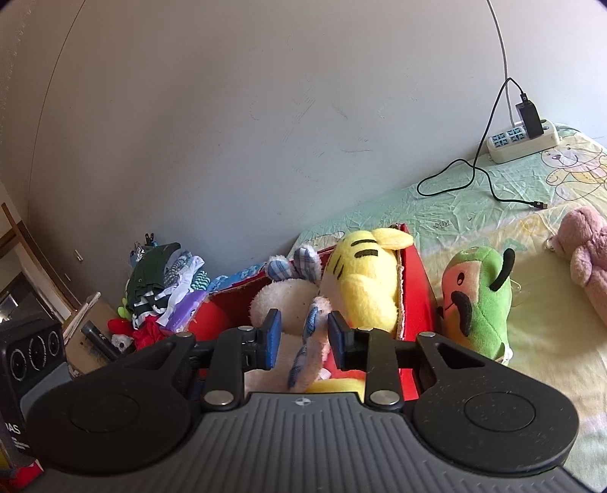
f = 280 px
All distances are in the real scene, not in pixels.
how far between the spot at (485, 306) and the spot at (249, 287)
26.9cm
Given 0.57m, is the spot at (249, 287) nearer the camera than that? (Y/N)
Y
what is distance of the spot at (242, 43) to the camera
53.0cm
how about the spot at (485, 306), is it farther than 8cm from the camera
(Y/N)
Y
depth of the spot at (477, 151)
52.3cm
